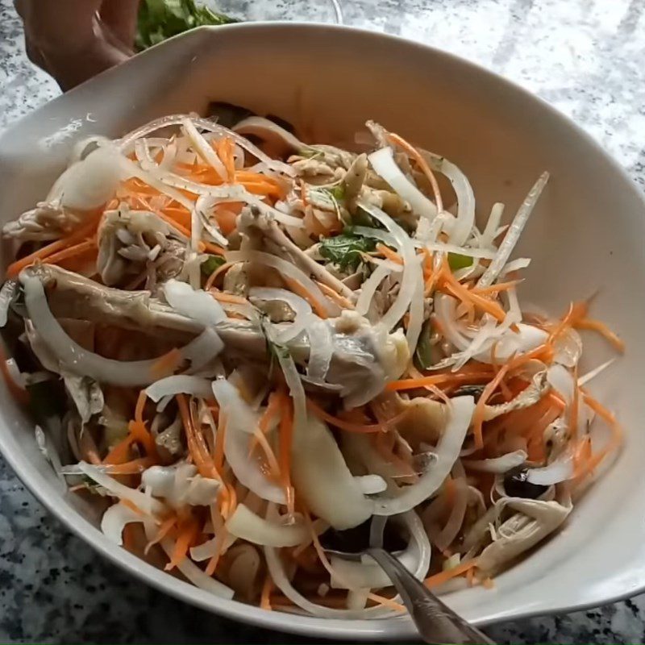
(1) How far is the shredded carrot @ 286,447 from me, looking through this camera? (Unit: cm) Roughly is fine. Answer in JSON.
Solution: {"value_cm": 41}
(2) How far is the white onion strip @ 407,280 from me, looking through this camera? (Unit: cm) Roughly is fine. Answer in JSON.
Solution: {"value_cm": 44}
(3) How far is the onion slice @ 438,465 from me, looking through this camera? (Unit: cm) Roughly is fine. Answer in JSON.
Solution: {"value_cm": 42}
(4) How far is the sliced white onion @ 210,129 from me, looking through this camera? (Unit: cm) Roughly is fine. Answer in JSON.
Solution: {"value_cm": 49}
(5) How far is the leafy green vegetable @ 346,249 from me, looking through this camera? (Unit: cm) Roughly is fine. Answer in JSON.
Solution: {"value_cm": 46}
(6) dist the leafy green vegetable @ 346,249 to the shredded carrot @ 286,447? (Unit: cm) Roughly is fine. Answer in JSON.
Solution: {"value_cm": 8}
